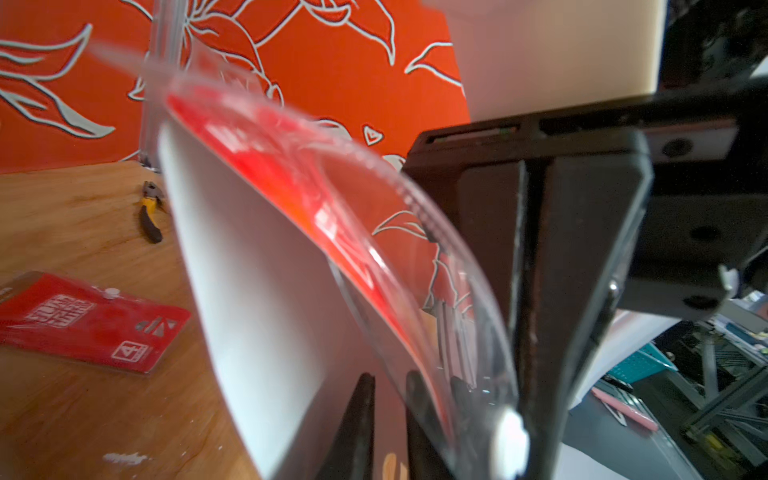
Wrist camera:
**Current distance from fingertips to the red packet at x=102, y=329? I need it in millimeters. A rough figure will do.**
347 mm.

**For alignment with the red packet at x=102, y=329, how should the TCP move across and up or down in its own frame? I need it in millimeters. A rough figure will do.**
Left by 293 mm, down by 119 mm.

